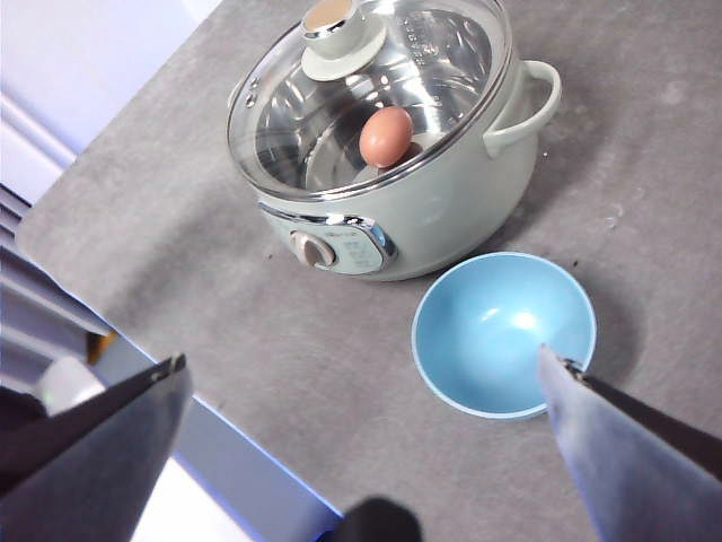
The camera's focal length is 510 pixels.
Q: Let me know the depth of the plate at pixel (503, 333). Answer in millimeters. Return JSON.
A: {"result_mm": 382}
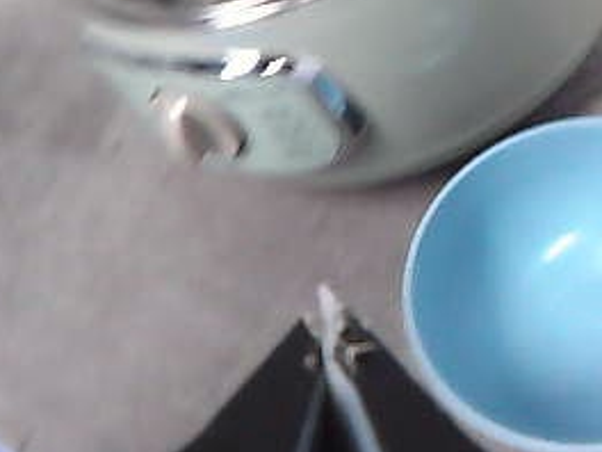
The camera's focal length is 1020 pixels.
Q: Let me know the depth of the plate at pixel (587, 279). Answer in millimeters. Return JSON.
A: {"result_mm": 380}
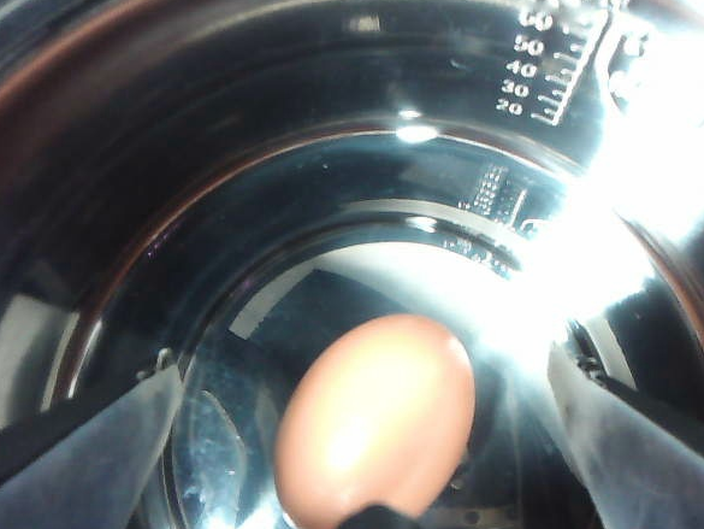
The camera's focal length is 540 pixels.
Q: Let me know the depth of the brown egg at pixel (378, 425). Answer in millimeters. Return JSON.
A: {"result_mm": 112}
